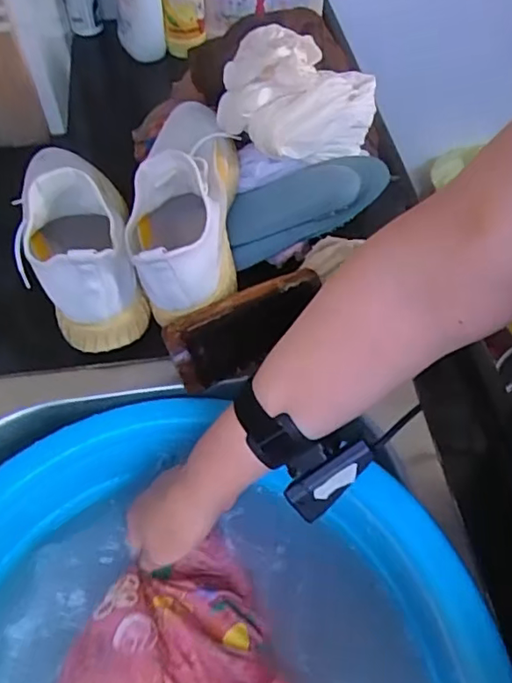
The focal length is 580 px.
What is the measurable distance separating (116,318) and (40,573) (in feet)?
0.694

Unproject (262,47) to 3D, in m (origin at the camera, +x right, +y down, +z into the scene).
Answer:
(0.006, -0.271, 0.520)

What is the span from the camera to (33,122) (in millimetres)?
658

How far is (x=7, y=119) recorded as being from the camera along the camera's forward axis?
2.110 ft

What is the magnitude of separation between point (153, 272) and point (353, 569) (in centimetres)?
29.8

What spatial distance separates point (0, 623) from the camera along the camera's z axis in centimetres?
44.9

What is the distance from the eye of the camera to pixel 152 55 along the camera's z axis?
771 mm

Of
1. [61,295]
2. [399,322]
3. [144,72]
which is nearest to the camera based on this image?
[399,322]

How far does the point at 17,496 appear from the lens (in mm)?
477

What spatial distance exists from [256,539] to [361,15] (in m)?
1.037

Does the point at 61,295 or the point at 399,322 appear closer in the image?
the point at 399,322

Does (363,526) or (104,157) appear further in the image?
(104,157)

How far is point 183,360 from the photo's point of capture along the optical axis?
19.22 inches

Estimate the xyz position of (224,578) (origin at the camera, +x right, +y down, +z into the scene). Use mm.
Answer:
(-26, 199, 497)

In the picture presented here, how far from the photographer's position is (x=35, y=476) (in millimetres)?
482

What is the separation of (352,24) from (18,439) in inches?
41.59

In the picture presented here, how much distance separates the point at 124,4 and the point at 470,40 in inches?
29.19

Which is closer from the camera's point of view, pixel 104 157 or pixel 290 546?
pixel 290 546

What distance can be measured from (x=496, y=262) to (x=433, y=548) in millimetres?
257

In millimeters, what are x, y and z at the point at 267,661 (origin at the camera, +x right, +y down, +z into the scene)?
(9, 240, 447)

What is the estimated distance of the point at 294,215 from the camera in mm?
556

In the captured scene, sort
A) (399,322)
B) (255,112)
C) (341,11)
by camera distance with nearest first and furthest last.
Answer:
1. (399,322)
2. (255,112)
3. (341,11)

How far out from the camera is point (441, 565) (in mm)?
432
